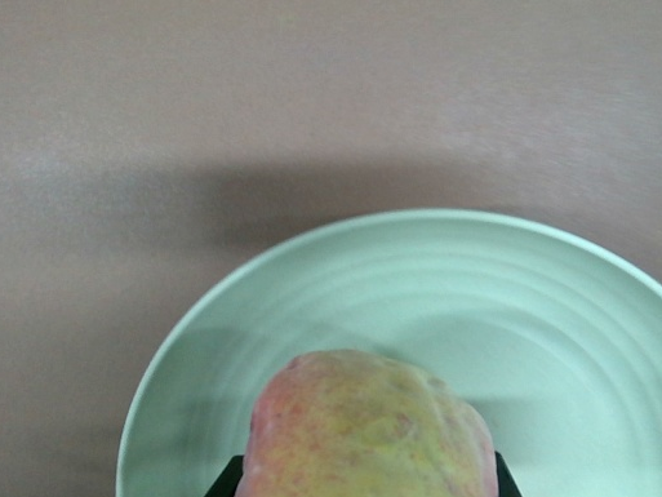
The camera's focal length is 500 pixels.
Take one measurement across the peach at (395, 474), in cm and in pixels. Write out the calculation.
True span ~ 6.0 cm
Edges: (244, 474), (496, 474)
Apparent span = 496 - 244 = 252 px
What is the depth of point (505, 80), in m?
0.17
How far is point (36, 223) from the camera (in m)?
0.18
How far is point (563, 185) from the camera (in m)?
0.17
